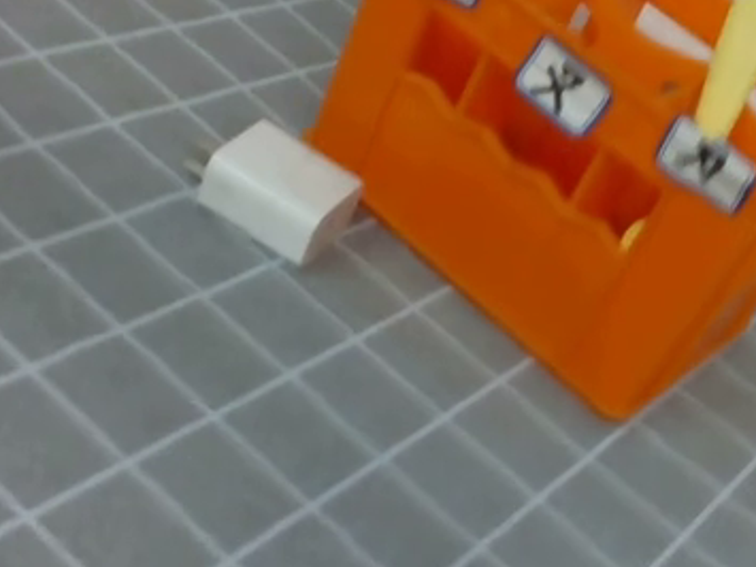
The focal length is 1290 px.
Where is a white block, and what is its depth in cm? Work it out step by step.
Location: (265, 180)
Opposite edges: (216, 149), (341, 230)
Apparent size = sqrt((341 - 216)^2 + (230 - 149)^2) = 149 px
Actual size ≈ 5.8 cm
Distance = focal length * actual size / apparent size = 1290 * 5.8 / 149 = 50.2 cm
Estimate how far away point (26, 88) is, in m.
0.514
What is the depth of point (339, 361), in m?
0.485
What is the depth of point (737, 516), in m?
0.515
